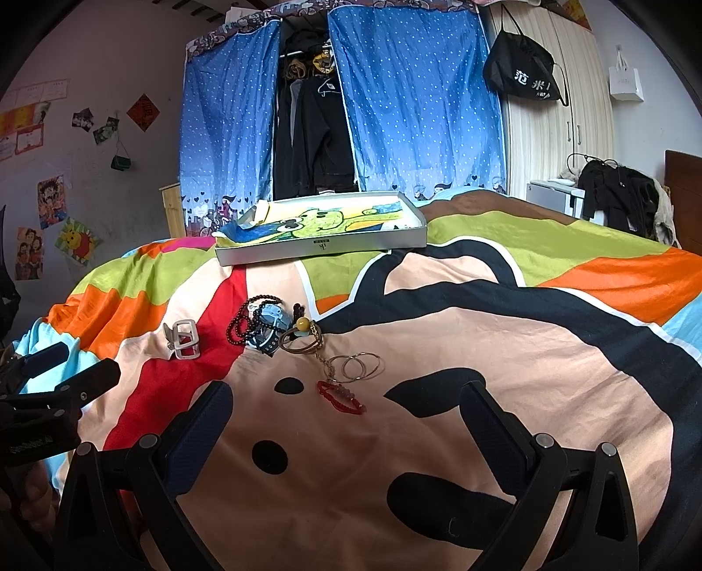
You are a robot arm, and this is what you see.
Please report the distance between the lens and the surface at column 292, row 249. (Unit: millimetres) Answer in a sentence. Along the camera's viewing axis, the surface at column 292, row 249 is 403 mm out.
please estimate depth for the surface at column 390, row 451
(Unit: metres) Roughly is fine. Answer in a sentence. From where the picture was taken, the surface at column 390, row 451 is about 0.17 m away.
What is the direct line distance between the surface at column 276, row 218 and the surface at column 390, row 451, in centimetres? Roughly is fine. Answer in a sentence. The segment joining the surface at column 276, row 218 and the surface at column 390, row 451 has a length of 54 cm.
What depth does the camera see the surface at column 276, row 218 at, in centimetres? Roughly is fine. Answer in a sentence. Measured from the camera, the surface at column 276, row 218 is 58 cm away.
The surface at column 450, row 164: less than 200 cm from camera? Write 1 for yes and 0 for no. 1
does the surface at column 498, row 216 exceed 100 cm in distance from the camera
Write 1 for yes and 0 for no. 0
